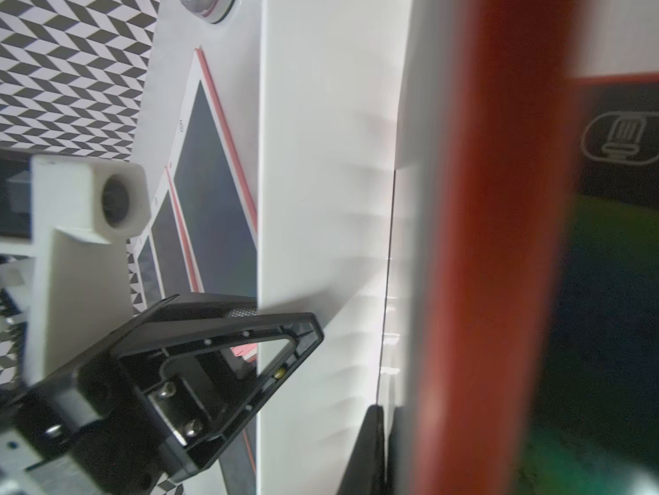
- the spot at column 33, row 48 camera distance (m): 0.474
- the spot at column 368, row 61/the spot at column 83, row 69 closer to camera: spot at column 368, row 61
- the spot at column 154, row 56 distance from the spot at column 33, row 48 (m): 0.176
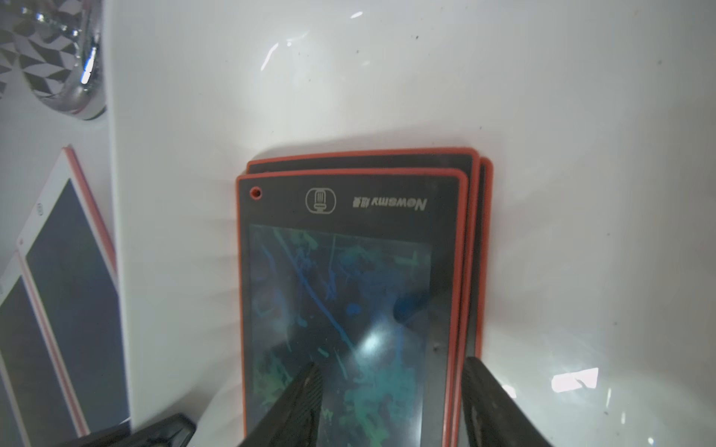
- the spot at column 414, row 145 camera distance (m): 0.114
- the spot at column 501, row 132 distance from the spot at column 157, row 283 (m): 0.177
